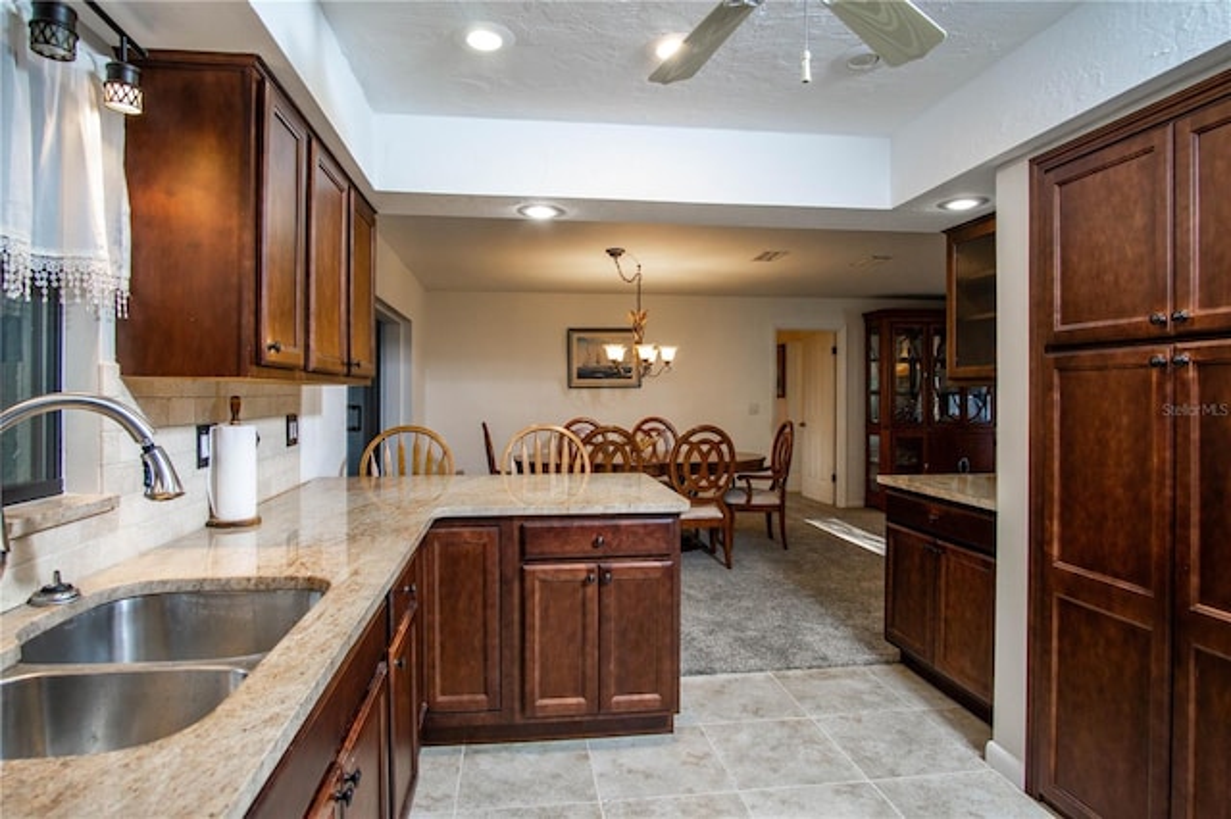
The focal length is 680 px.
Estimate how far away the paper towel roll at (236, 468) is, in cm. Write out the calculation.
Edge pixels: (234, 424), (234, 526)
Actual span ≈ 29.6 cm
Span in pixels = 526 − 424 = 102 px
Distance from the camera = focal length × actual span / span in pixels = 680 × 29.6 / 102 = 197.3 cm
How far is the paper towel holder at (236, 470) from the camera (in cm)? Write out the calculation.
Edge pixels: (233, 395), (233, 527)
Actual span ≈ 38.5 cm
Span in pixels = 527 − 395 = 132 px
Distance from the camera = focal length × actual span / span in pixels = 680 × 38.5 / 132 = 198.3 cm
